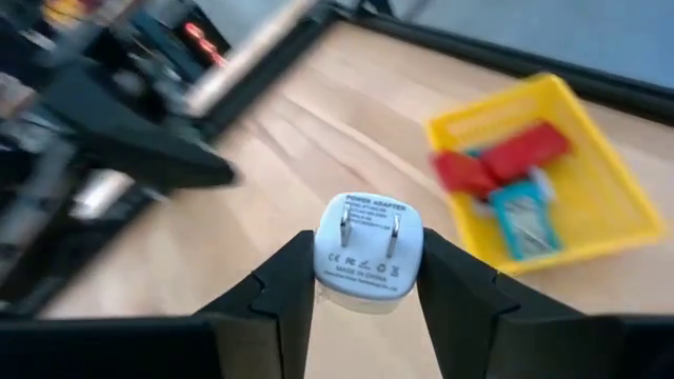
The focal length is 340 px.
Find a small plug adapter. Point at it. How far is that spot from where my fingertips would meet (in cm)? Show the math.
Where the fingertips would meet: at (369, 245), depth ≈ 10.9 cm
Small plug adapter: at (369, 244), depth ≈ 9.5 cm
Ahead = object depth - fingertip depth = 9.5 - 10.9 = -1.4 cm
Right of the fingertips ≈ -0.1 cm
Down from the fingertips ≈ -0.3 cm
Distance = √(ahead² + right² + down²) = √((-1.4)² + (-0.1)² + (-0.3)²) = 1.4 cm
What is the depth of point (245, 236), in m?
0.426
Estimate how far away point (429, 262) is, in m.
0.089
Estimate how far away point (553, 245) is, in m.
0.257
